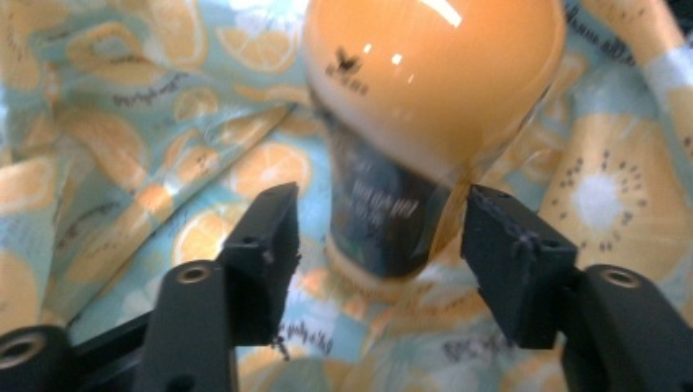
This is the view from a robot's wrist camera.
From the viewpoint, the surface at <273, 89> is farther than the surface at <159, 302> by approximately 3.6 inches.
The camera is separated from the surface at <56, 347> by 2.2 inches.
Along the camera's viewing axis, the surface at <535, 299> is 2.9 inches out.
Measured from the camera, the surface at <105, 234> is 6.9 inches away.
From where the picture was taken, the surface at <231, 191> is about 7.9 inches away.
